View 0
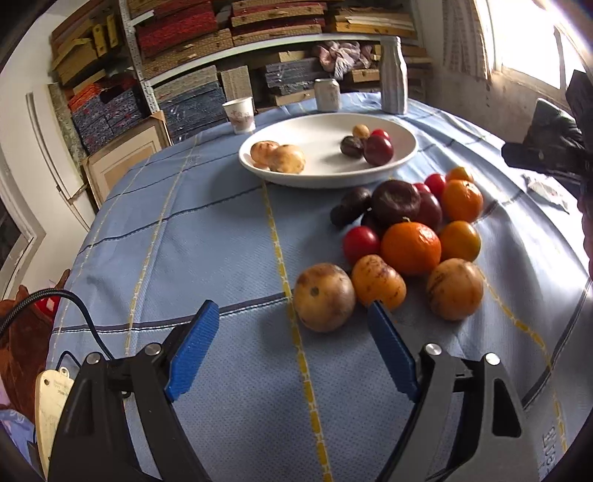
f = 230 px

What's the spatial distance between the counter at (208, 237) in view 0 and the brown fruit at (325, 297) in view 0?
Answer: about 0.159 metres
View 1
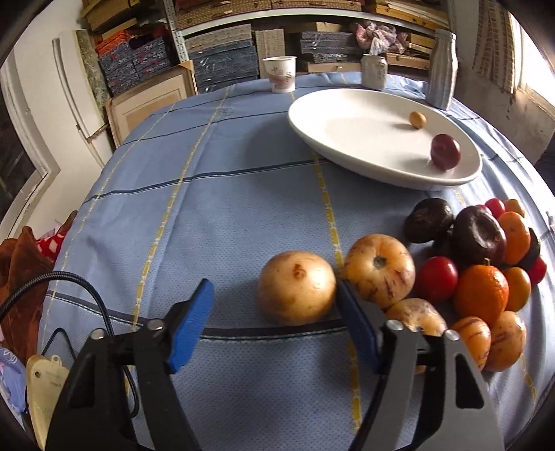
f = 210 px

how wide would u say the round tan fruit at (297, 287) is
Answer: about 0.041 metres
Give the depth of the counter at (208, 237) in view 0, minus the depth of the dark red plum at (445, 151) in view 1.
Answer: 0.079 metres
